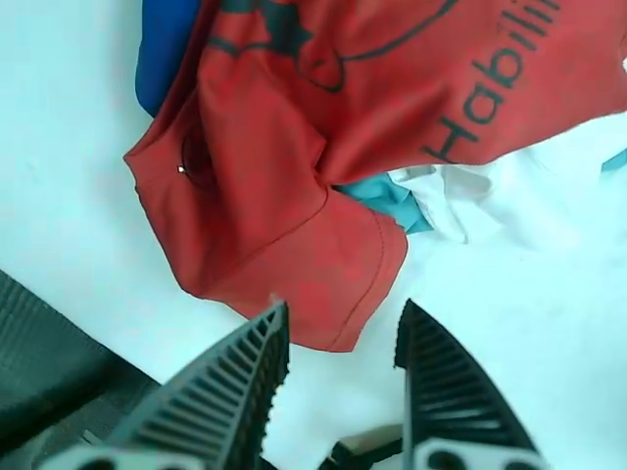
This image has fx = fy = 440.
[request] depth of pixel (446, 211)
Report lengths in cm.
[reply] approx. 23.2 cm
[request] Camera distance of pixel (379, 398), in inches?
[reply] approx. 10.6 in
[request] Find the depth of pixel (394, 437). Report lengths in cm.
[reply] approx. 27.0 cm
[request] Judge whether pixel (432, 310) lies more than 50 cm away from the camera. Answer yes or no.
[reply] no
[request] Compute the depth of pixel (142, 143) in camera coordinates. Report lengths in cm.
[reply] approx. 21.1 cm
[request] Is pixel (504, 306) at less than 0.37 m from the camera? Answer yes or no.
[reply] yes
